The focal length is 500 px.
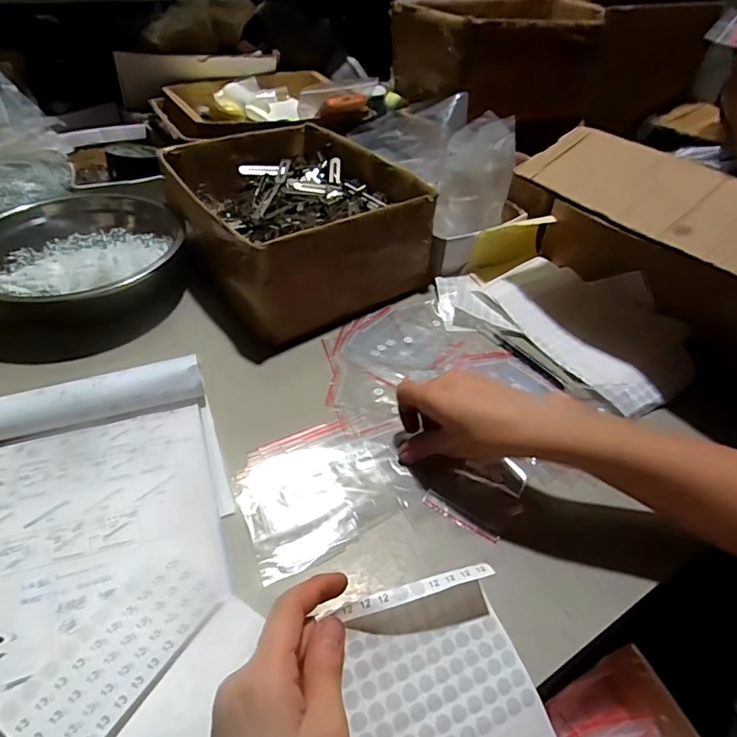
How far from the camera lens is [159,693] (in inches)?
12.07

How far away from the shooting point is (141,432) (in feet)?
1.47

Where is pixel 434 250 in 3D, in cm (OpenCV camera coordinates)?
(8.7, -15.5, 65.1)

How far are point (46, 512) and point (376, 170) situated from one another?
0.54m

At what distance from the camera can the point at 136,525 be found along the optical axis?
390mm

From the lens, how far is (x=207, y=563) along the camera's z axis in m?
0.35

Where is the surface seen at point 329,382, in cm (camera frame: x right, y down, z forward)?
(-4.2, 1.5, 53.0)

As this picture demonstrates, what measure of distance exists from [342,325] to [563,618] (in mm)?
378

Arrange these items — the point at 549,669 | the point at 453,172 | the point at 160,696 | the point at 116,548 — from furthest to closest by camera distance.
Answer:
1. the point at 453,172
2. the point at 116,548
3. the point at 549,669
4. the point at 160,696

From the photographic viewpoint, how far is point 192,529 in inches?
14.66

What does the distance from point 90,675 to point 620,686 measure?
39.6cm

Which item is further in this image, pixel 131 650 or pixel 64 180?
pixel 64 180

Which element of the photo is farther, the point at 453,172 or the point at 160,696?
the point at 453,172

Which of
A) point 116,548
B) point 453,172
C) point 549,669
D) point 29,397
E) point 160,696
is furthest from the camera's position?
point 453,172

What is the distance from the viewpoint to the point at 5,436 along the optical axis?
0.43m

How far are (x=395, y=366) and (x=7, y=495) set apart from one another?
0.37 m

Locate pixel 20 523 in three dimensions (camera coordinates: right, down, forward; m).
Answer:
(-0.271, 0.120, 0.386)

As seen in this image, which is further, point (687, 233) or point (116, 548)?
point (687, 233)

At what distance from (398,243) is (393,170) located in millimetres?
115

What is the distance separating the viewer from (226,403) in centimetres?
50.5

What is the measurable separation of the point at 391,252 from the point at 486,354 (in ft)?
0.55

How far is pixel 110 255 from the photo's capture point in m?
0.57

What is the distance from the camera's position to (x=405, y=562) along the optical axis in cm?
38.9
